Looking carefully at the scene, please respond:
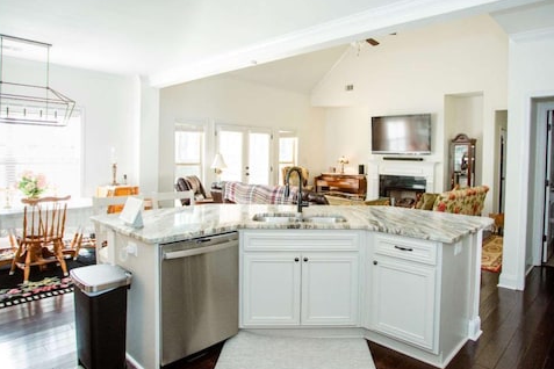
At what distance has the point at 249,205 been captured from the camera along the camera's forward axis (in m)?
3.49

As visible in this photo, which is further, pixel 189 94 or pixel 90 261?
pixel 189 94

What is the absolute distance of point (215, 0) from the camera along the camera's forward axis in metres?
3.19

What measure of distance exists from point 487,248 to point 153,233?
16.0 ft

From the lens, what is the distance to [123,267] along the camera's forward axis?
2.60 metres

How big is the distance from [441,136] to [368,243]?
574 centimetres

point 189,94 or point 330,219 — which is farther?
point 189,94

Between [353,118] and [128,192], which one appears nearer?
[128,192]

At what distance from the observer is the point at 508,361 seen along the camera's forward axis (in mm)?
2430

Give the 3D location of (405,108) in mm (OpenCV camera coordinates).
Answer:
(2851, -1680, 7942)

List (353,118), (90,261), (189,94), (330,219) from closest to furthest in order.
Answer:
(330,219) < (90,261) < (189,94) < (353,118)

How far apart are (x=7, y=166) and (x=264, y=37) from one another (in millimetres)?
4168

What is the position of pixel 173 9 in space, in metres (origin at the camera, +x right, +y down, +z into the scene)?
(-0.93, -1.59, 3.45)

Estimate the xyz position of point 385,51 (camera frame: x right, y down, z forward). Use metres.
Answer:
(2.46, -3.02, 8.17)

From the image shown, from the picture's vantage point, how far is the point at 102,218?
9.54ft

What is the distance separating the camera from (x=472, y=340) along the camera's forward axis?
271 centimetres

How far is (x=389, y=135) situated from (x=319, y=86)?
2424 millimetres

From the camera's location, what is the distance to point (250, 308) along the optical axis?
8.96ft

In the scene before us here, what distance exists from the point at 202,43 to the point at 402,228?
130 inches

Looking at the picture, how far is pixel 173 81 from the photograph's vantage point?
610 cm

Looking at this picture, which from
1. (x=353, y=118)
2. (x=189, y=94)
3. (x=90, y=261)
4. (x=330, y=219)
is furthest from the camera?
(x=353, y=118)

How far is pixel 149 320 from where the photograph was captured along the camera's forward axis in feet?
7.81

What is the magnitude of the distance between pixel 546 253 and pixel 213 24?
16.1 ft
